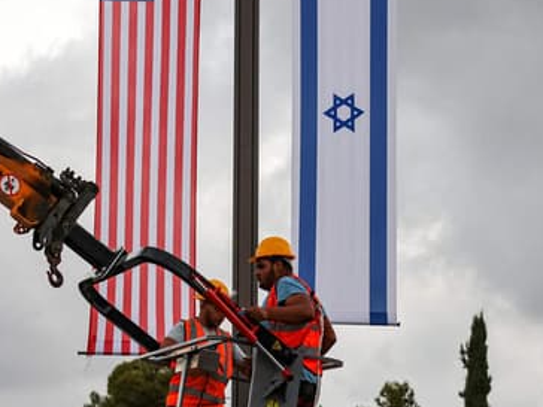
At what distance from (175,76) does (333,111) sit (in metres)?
1.49

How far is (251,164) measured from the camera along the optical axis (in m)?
13.2

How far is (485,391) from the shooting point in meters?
58.4

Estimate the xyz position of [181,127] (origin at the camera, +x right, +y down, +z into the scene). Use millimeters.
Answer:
(-824, -695, 13987)

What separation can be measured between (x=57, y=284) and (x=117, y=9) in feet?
11.3

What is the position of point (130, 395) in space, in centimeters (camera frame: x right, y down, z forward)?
(-565, 771, 6140)

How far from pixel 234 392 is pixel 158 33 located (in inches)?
154

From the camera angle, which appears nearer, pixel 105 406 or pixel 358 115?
pixel 358 115

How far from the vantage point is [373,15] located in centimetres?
1422

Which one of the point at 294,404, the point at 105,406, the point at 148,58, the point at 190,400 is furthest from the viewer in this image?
the point at 105,406

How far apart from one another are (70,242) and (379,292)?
3094 mm

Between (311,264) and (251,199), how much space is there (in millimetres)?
968

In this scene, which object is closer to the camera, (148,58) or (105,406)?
(148,58)

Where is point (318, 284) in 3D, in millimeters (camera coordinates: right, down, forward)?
(414, 710, 13535)

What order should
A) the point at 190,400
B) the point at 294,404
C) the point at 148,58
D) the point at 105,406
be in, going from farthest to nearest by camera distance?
the point at 105,406
the point at 148,58
the point at 190,400
the point at 294,404

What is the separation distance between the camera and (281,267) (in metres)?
10.2

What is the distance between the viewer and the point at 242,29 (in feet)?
44.5

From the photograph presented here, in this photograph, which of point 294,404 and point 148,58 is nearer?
point 294,404

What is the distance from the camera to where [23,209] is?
12.0 m

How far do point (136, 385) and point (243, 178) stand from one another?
48999mm

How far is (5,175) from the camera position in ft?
39.6

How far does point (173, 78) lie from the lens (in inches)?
554

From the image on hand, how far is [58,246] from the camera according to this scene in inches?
466
